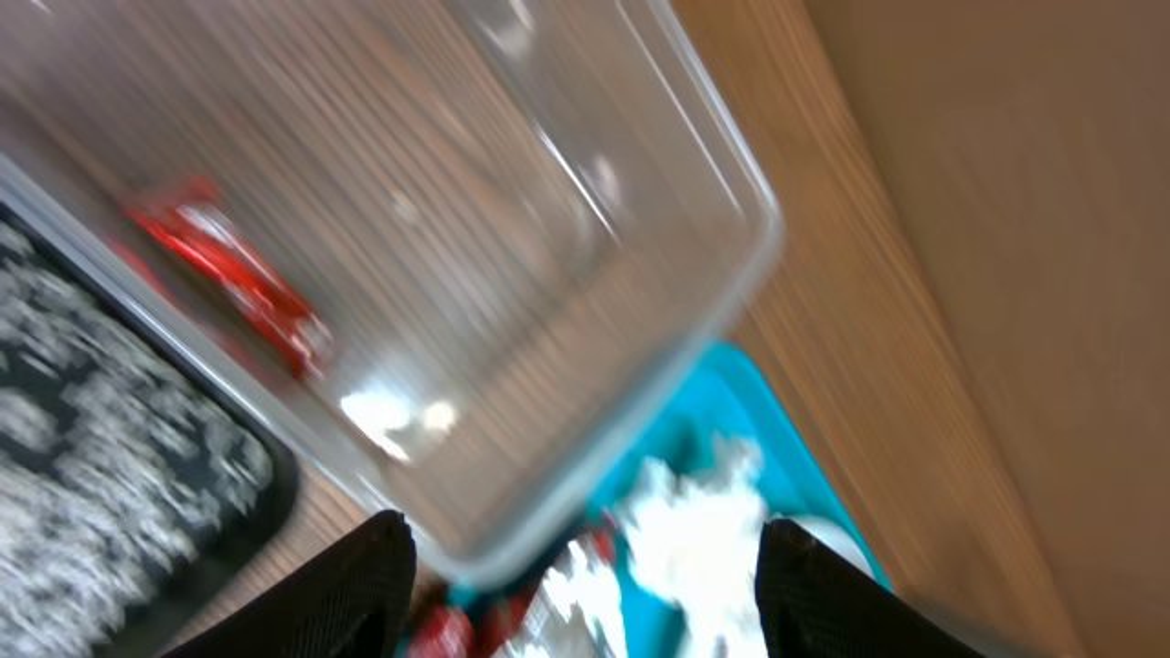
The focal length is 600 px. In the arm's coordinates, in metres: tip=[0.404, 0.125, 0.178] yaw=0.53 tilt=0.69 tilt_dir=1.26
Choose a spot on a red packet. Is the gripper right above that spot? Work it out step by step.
Red packet: at (229, 282)
Going straight down, the gripper lands at: (357, 401)
Error right in the image: about -0.048 m
Error up in the image: about 0.049 m
Image right, in the arm's axes = (cos(yaw), sin(yaw)) = (cos(0.53), sin(0.53)) = (0.863, 0.506)
Image up, in the arm's axes = (-sin(yaw), cos(yaw)) = (-0.506, 0.863)
Move = error right * image right + error up * image up = -0.048 * (0.863, 0.506) + 0.049 * (-0.506, 0.863) = (-0.066, 0.018) m
New position = tip + move = (0.404, 0.125) + (-0.066, 0.018) = (0.338, 0.143) m
Distance to move = sqrt((-0.066)^2 + 0.018^2) = 0.068 m
Lined up (within 0.02 m)? 0.068 >= 0.02, so no
